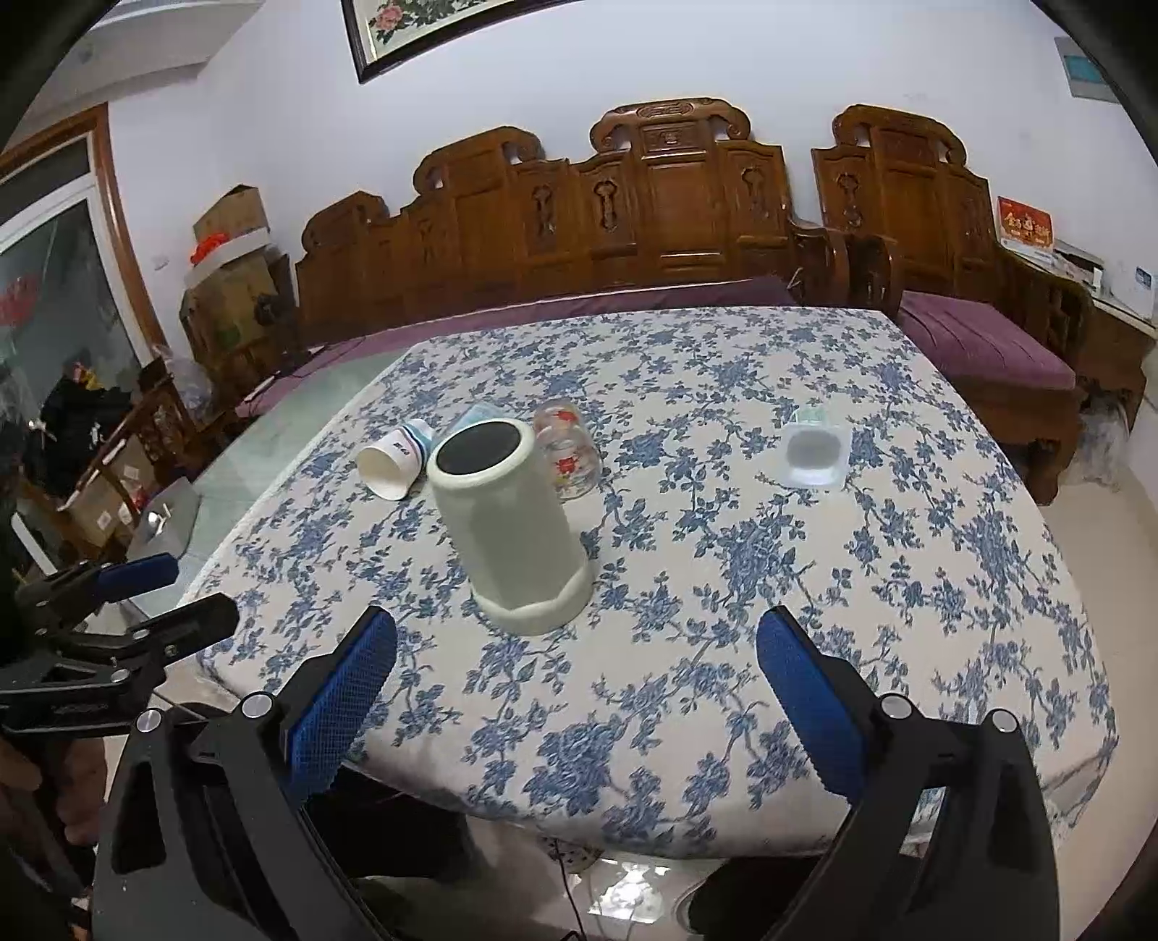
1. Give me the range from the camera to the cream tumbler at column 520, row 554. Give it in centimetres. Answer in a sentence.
Seen from the camera, the cream tumbler at column 520, row 554 lies at a depth of 26.7 centimetres.
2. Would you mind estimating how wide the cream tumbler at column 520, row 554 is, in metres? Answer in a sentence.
The physical width of the cream tumbler at column 520, row 554 comes out to 0.071 metres.
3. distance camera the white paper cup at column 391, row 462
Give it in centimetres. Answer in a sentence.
Along the camera's viewing axis, the white paper cup at column 391, row 462 is 44.6 centimetres out.
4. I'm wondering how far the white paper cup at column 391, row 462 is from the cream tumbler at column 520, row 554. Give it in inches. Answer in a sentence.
Between the cream tumbler at column 520, row 554 and the white paper cup at column 391, row 462, the distance is 9.9 inches.
